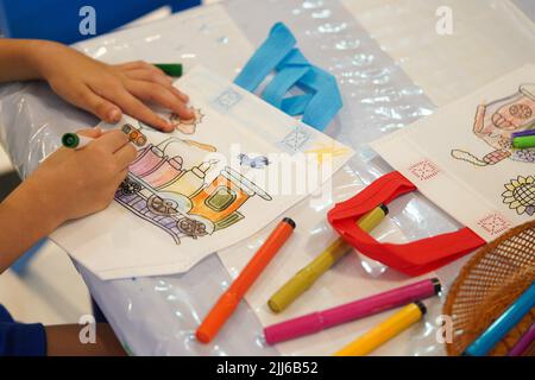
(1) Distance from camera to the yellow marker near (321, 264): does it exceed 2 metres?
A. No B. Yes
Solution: A
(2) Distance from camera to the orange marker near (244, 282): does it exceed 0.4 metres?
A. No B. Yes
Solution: B
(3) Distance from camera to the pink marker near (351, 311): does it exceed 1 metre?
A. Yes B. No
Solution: B
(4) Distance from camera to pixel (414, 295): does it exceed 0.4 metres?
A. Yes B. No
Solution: A
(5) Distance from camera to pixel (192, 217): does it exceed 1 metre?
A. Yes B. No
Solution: B
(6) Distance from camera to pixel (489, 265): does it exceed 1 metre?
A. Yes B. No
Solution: B
